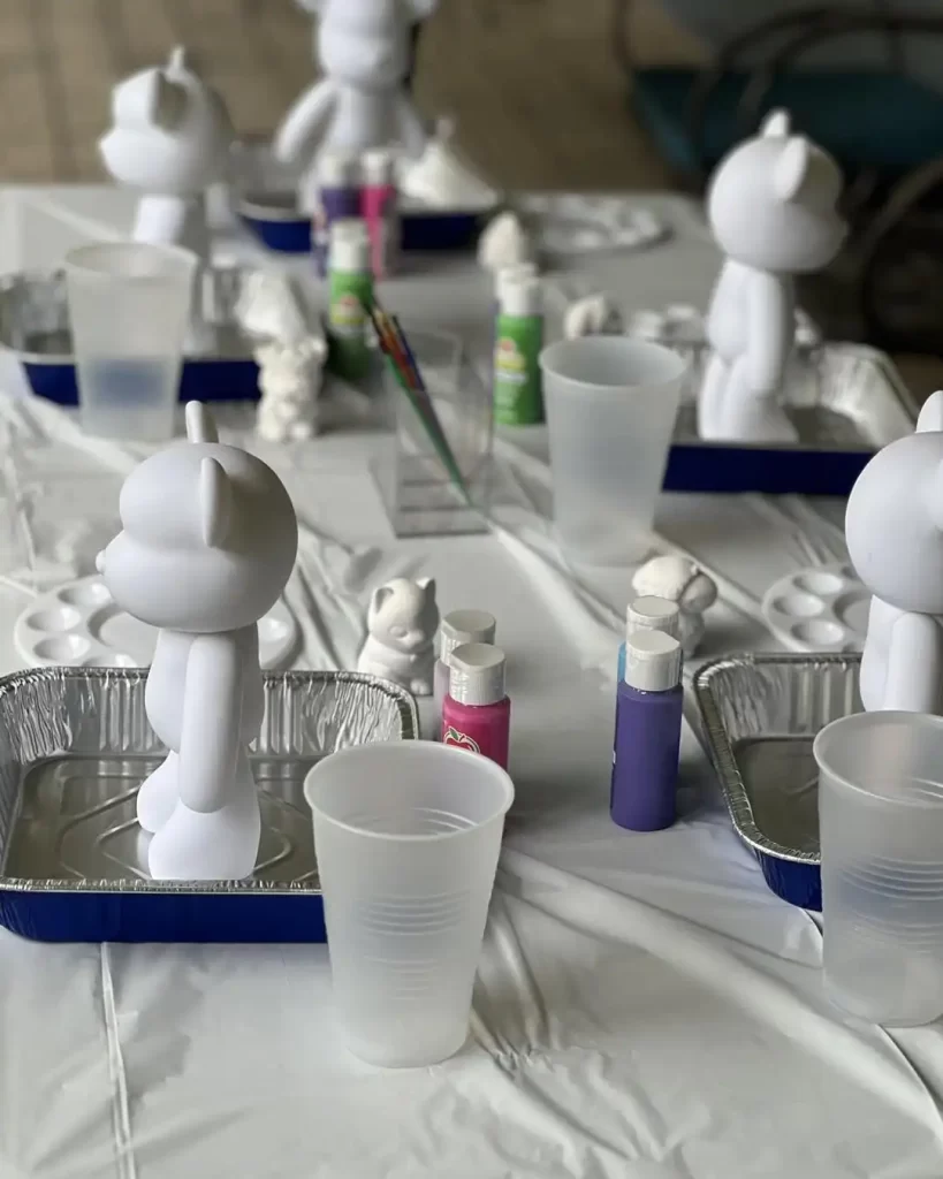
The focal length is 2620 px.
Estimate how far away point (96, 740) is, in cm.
140.7
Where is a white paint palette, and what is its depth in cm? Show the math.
Position in the image: (116, 632)
Edges: (15, 628), (296, 637)
Size in pixels = √((296 − 15)² + (637 − 628)²) = 281 px
Physical size ≈ 16.2 cm
Distance = focal length × physical size / size in pixels = 2620 × 16.2 / 281 = 151.0 cm
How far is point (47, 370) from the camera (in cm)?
179.9
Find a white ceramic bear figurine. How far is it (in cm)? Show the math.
Position in the image: (203, 638)
Edges: (199, 404), (203, 879)
Size in pixels = √((203 − 199)² + (879 − 404)²) = 475 px
Physical size ≈ 22.2 cm
Distance = focal length × physical size / size in pixels = 2620 × 22.2 / 475 = 122.5 cm
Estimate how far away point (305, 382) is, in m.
1.80
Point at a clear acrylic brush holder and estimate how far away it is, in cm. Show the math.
Position in the image: (419, 453)
Edges: (434, 535), (441, 333)
Size in pixels = √((441 − 434)² + (535 − 333)²) = 202 px
Physical size ≈ 13.2 cm
Distance = focal length × physical size / size in pixels = 2620 × 13.2 / 202 = 171.2 cm
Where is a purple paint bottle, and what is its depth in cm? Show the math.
Position in the image: (647, 732)
Edges: (640, 829), (654, 631)
Size in pixels = √((654 − 640)² + (829 − 631)²) = 198 px
Physical size ≈ 10.2 cm
Distance = focal length × physical size / size in pixels = 2620 × 10.2 / 198 = 135.0 cm
